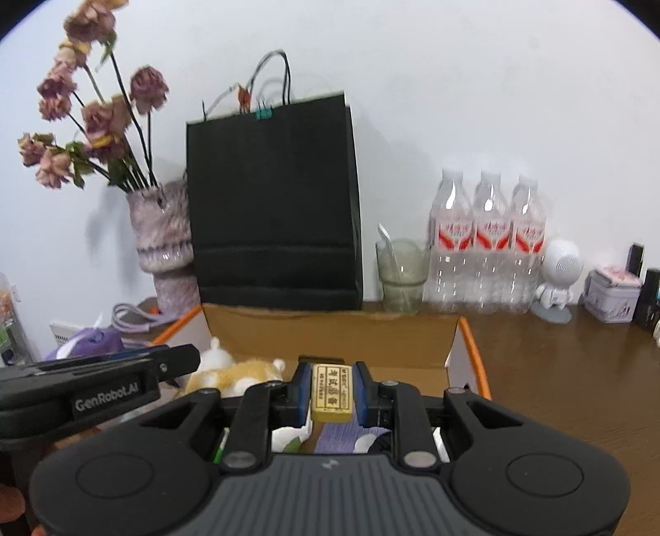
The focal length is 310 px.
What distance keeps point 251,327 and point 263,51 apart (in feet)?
1.499

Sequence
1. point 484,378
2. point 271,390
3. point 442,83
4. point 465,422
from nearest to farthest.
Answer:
1. point 465,422
2. point 271,390
3. point 484,378
4. point 442,83

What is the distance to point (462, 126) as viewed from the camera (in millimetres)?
392

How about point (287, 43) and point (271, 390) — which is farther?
point (287, 43)

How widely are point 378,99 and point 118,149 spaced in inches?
15.79

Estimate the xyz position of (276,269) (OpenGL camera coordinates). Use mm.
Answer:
(-77, 39, -431)

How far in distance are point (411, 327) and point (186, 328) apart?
0.268 metres

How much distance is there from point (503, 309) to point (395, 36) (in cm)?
48.6

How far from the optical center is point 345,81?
396 mm

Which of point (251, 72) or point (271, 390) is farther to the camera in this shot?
point (251, 72)

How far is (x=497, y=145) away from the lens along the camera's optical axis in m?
0.390

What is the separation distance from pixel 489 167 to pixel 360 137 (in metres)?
0.210

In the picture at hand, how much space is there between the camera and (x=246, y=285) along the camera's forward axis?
45.2 centimetres

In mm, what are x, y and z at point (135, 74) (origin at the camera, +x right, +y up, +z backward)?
(-272, 310, -274)

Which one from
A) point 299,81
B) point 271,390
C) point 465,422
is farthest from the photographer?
point 299,81

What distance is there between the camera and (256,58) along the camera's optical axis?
0.396 meters

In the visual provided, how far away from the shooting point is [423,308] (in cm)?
48.5

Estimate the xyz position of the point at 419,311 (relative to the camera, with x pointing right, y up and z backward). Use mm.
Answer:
(142, -24, -479)

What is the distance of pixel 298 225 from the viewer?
397mm

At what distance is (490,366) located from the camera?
0.340m

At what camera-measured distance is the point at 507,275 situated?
16.91 inches

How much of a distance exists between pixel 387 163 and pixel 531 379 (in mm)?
373
